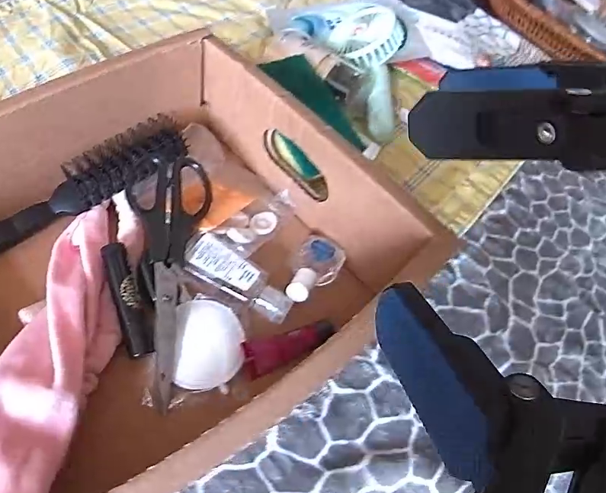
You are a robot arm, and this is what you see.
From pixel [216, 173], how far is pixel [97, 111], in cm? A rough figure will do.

10 cm

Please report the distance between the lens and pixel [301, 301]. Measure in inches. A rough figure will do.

12 in

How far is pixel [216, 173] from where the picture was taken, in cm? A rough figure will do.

35 cm

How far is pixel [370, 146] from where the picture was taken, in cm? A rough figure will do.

41 cm

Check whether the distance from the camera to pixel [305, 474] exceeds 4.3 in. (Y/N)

Y

